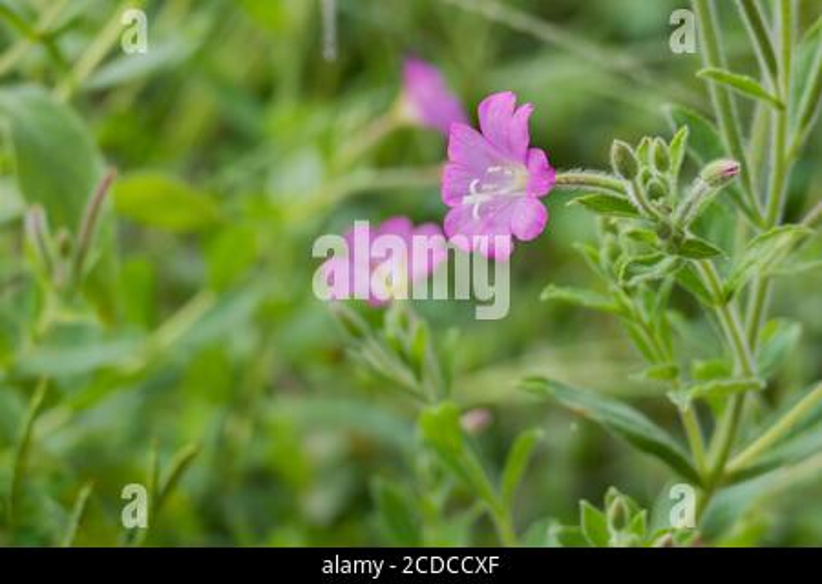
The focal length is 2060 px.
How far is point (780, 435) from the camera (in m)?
0.33
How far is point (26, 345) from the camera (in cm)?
37.5
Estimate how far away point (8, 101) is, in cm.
36.6
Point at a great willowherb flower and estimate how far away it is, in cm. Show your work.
Pixel: (495, 179)
Edge pixels: (488, 256), (505, 92)
Apparent size = √((505 − 488)² + (256 − 92)²) = 165 px
Physical size ≈ 2.4 cm
Distance = focal length × physical size / apparent size = 2060 × 2.4 / 165 = 30.0 cm
